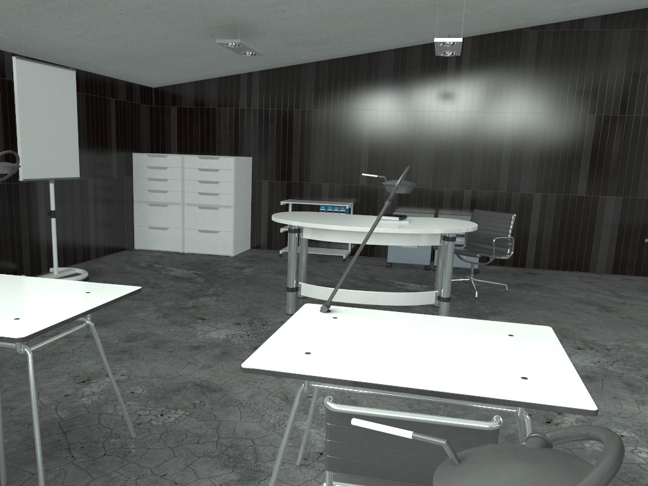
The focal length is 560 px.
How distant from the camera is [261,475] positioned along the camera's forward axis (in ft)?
7.16

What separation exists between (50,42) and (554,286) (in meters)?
5.13

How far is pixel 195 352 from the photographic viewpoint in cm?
345

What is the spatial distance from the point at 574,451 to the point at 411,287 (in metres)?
2.98

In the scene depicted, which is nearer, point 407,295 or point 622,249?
point 407,295

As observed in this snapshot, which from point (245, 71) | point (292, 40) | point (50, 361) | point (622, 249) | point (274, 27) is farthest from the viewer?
point (245, 71)

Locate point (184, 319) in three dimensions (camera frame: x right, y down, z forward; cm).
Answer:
(-102, 56, 409)

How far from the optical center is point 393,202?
6715 mm

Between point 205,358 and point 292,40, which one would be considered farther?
point 292,40

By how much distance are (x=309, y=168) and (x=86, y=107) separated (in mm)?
2562

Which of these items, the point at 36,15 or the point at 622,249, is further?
the point at 622,249

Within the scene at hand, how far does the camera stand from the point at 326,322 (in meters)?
1.94

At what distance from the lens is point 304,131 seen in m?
6.82

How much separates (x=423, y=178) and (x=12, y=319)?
5.34 metres

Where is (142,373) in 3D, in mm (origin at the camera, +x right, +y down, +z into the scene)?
(-1006, 719, 3103)

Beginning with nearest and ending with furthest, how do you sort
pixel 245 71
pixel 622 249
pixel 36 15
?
pixel 36 15 < pixel 622 249 < pixel 245 71

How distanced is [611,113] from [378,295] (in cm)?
384

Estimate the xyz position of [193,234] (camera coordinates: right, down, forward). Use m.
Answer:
(-1.56, -0.10, 6.68)

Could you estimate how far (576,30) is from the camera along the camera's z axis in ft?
19.9

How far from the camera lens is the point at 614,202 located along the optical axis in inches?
244

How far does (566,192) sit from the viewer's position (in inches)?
248

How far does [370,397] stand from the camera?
9.52 feet

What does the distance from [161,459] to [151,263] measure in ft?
13.2
